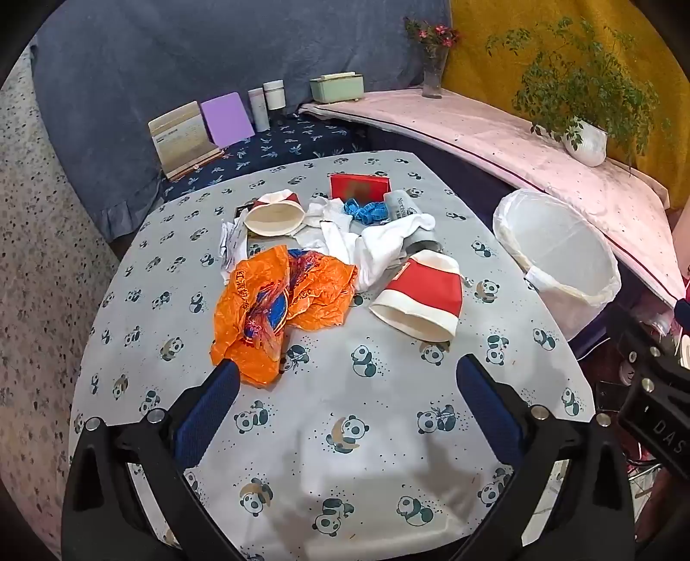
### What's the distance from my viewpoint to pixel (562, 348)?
Close to 217 mm.

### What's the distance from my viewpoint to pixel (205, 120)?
Close to 776 mm.

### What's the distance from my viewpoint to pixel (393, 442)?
Close to 189 mm.

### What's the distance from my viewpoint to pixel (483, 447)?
Close to 173 mm.

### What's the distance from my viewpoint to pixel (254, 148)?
Close to 773 mm.

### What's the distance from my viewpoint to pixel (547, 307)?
Close to 284 mm.

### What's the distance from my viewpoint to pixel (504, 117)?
It's 775 mm away.

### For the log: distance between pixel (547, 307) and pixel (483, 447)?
220 mm or so.

